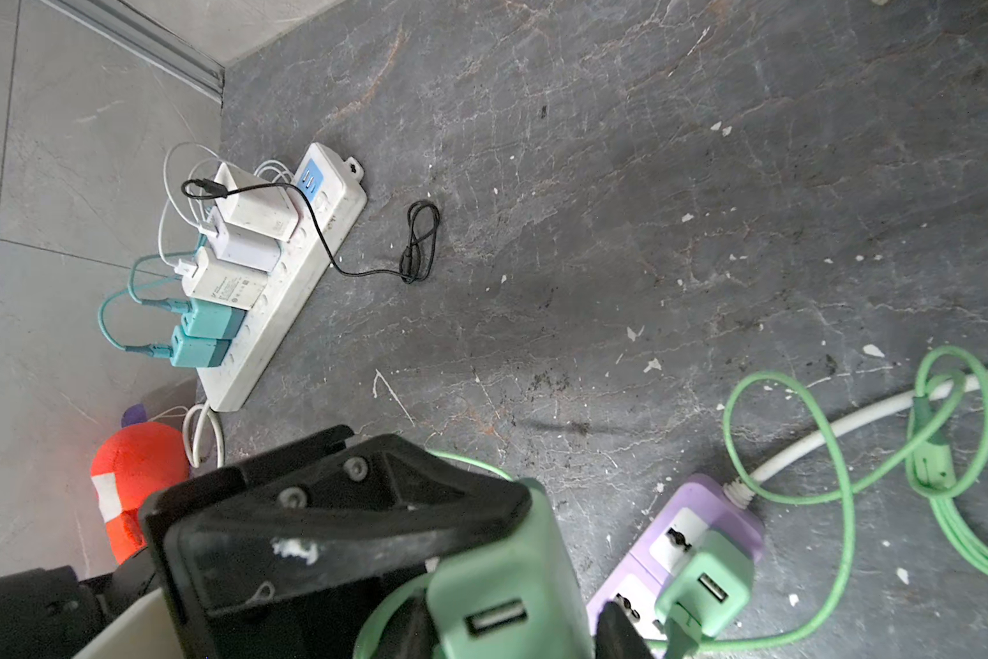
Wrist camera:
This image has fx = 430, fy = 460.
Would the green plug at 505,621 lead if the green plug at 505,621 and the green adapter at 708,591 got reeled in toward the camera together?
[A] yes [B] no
A
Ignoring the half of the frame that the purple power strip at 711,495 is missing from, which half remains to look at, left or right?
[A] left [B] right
B
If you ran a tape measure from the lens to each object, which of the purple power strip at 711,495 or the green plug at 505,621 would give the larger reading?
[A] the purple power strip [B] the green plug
A
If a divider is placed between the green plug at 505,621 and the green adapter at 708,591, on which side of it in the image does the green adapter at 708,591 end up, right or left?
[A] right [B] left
A
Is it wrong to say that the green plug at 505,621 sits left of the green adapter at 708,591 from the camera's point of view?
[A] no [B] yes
A
